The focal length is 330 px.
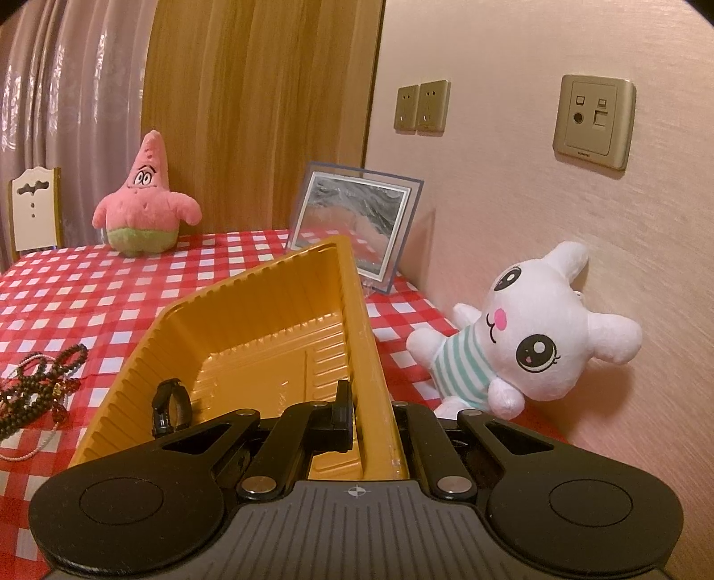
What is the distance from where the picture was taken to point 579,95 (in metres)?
0.203

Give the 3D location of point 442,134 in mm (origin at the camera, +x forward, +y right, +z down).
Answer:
(429, 125, -252)

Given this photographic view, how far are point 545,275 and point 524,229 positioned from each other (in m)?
0.111

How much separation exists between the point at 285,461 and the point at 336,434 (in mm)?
22

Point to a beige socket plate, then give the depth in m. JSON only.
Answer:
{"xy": [592, 121], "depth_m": 0.199}

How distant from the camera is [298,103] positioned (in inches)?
23.45

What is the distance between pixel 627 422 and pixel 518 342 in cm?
13.6

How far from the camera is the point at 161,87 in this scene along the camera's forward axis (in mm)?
476

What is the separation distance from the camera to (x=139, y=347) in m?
0.226

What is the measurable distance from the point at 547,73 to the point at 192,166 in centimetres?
64.2

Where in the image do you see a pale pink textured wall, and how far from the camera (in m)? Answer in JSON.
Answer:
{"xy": [557, 214], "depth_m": 0.266}

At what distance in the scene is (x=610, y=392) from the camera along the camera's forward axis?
0.714 feet

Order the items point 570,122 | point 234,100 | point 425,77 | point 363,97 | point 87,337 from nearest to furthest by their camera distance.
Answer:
point 570,122
point 87,337
point 425,77
point 234,100
point 363,97

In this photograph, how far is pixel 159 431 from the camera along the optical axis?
0.177 metres

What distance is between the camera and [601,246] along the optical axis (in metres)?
0.224

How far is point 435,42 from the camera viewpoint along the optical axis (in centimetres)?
39.5

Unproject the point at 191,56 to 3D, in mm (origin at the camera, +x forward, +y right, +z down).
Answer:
(465, -332, -503)

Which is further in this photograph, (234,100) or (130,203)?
(234,100)

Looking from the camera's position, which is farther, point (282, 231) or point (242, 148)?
point (282, 231)
